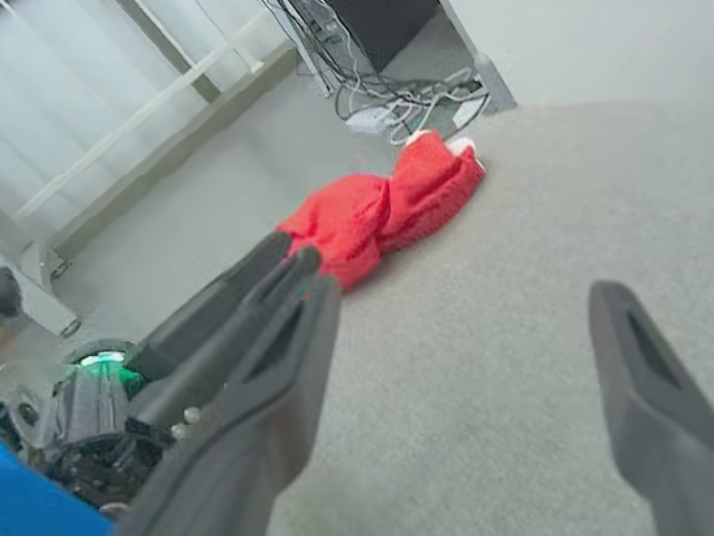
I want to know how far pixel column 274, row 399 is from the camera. 82 mm
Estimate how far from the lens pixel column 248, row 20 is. 2572 mm
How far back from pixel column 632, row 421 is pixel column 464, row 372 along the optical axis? 273 mm
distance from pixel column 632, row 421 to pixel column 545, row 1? 898 mm
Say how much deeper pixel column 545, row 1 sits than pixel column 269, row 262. 567 mm
